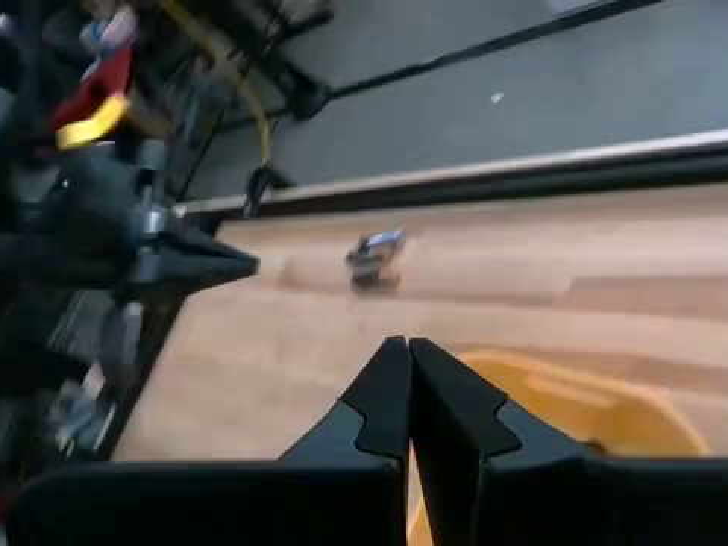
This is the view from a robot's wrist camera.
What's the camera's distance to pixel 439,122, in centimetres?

190.8 cm

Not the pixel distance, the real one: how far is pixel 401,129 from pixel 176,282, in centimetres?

180.0 cm

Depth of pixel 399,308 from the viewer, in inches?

17.3 in

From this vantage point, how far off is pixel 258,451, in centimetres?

46.6 cm

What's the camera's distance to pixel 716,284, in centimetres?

29.4 cm

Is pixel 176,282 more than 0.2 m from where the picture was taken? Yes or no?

yes

